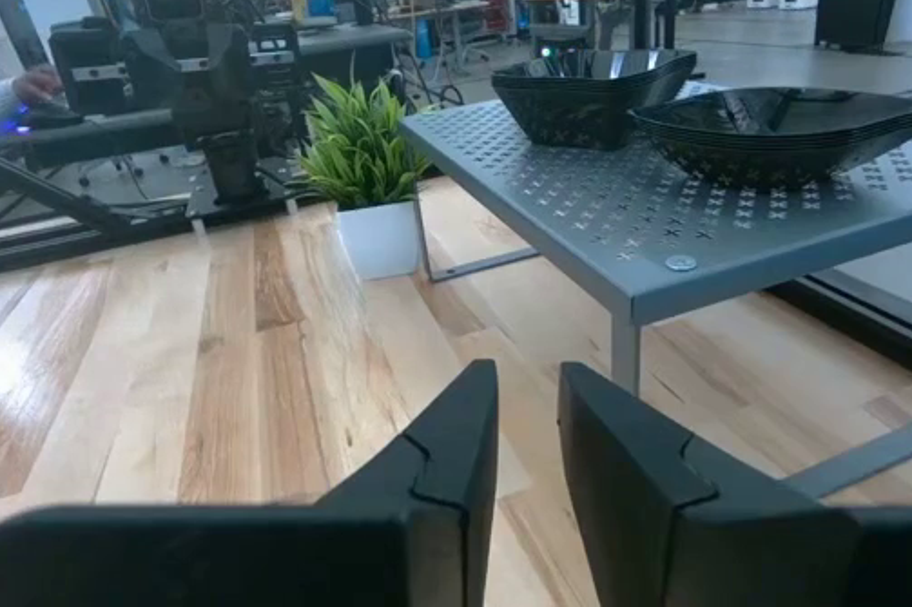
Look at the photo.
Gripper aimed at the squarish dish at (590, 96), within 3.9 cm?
No
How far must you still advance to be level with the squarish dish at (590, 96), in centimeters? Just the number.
22.3
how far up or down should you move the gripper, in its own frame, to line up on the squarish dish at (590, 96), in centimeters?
up 4.0
